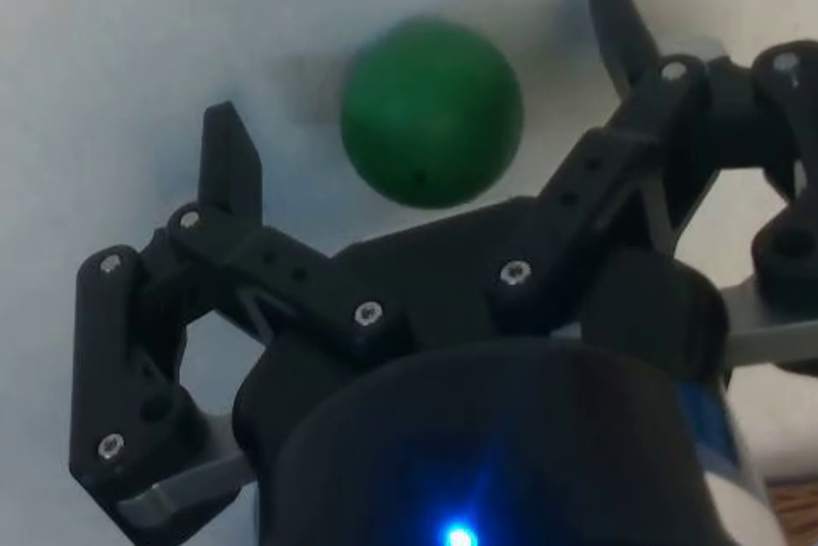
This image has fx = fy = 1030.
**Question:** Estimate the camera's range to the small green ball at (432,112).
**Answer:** 22.3 cm

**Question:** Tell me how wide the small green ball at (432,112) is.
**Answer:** 4.2 cm

